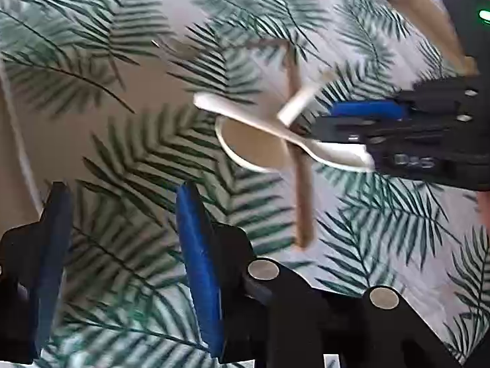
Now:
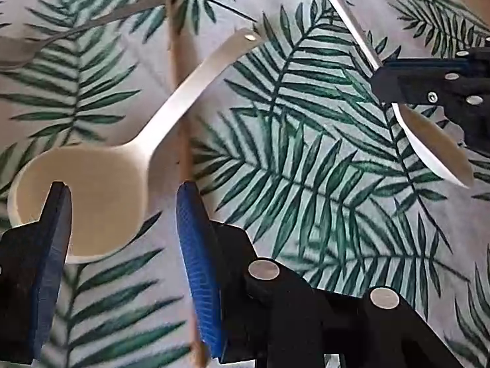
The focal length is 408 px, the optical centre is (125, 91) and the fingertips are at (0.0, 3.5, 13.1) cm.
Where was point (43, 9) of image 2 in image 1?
[197, 29]
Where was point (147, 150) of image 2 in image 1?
[282, 126]
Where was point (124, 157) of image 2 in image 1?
[264, 121]
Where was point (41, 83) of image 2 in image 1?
[202, 73]
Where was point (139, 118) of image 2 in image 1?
[269, 106]
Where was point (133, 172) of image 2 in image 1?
[270, 130]
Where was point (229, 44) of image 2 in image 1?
[322, 72]
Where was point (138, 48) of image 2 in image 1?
[262, 67]
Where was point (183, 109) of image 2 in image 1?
[299, 107]
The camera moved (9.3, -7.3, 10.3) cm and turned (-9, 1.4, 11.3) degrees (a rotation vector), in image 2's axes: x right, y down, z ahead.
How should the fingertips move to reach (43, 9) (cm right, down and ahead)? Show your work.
Match in image 1: (197, 29)
Lens distortion: small
Without the rotation = (197, 29) rotated by (9, -1.4, -11.3) degrees = (169, -51)
Disparity in x = 169 − 43 = 126 px
Pixels from centre = 169 − 125 = 44 px
Depth = (focal length × move right − pixels from centre × move ahead) / disparity = (408 × 9.3 − 44 × 10.3) / 126 = (3794.4 − 453.2) / 126 = 3341.2 / 126 = 26.5 cm
Right of the camera ≈ -5.5 cm
Down from the camera ≈ -5.5 cm
From the fingertips = (right, down, depth) − fingertips = (-5.5, -5.5, 26.5) − (0.0, 3.5, 13.1) = (-5.5, -9.0, 13.4) cm
Is that point where the fingertips would close? no
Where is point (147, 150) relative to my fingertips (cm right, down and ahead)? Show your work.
Match in image 1: (282, 126)
Lens distortion: small
Without the rotation = (282, 126) rotated by (9, -1.4, -11.3) degrees = (269, 32)
Disparity in x = 269 − 147 = 122 px
Pixels from centre = 269 − 125 = 144 px
Depth = (focal length × move right − pixels from centre × move ahead) / disparity = (408 × 9.3 − 144 × 10.3) / 122 = (3794.4 − 1483.2) / 122 = 2311.2 / 122 = 18.9 cm
Right of the camera = (x − centre x) × depth / focal length = (147 − 125) × 18.9 / 408 = 1.0 cm
Down from the camera = (y − centre y) × depth / focal length = (150 − 91) × 18.9 / 408 = 2.7 cm
From the fingertips = (right, down, depth) − fingertips = (1.0, 2.7, 18.9) − (0.0, 3.5, 13.1) = (1.0, -0.8, 5.8) cm
Is that point where the fingertips would close? no
